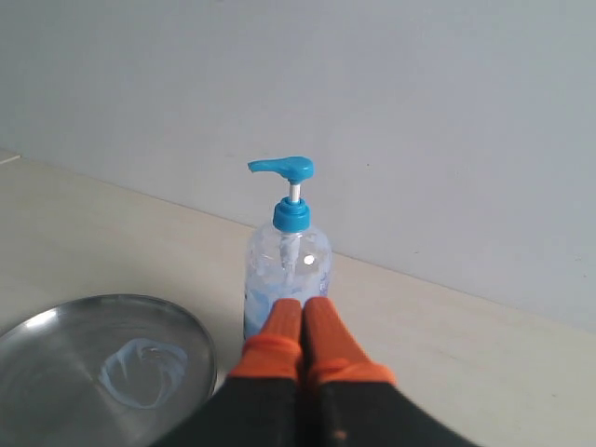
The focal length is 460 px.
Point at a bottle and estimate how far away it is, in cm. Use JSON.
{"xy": [287, 270], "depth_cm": 43.3}
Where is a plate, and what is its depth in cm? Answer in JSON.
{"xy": [56, 373], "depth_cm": 51.9}
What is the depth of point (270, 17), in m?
0.643
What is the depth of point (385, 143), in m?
0.648
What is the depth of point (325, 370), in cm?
8.3
